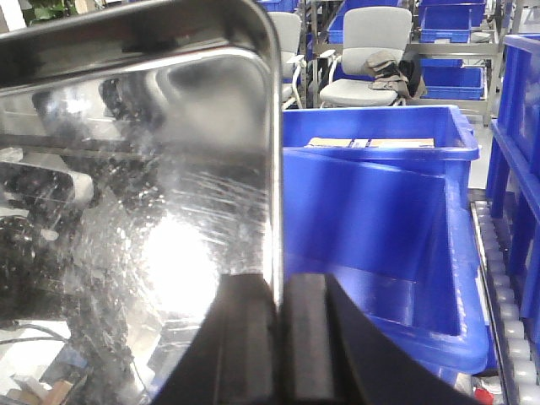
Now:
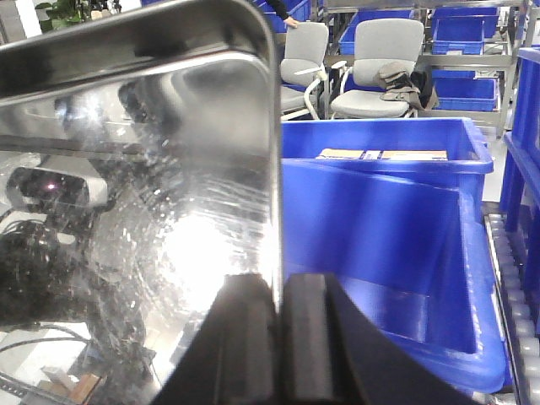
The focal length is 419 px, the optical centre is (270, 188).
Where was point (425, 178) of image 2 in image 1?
[412, 165]
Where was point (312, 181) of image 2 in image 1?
[300, 170]
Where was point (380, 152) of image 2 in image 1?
[368, 140]
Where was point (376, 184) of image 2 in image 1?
[364, 172]
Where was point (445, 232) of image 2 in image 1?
[432, 218]
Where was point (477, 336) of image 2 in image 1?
[462, 318]
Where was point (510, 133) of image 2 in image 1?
[495, 121]
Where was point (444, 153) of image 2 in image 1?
[431, 140]
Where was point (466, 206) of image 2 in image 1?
[451, 192]
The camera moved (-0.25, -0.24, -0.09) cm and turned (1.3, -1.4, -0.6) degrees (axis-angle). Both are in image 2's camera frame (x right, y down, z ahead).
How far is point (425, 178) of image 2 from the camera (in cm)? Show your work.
In image 1: (412, 165)
Lens distortion: small
With the camera's turn undone = (412, 165) rotated by (-1.3, 1.4, 0.6) degrees = (424, 176)
Disparity in y = 176 - 178 = -2 px, too small to triangulate
Depth by eye ~ 57.7 cm
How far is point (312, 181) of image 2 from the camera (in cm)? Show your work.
In image 1: (300, 170)
Lens distortion: small
With the camera's turn undone = (300, 170) rotated by (-1.3, 1.4, 0.6) degrees = (310, 180)
Disparity in x = 310 - 312 = -2 px, too small to triangulate
Depth by eye ~ 64.4 cm
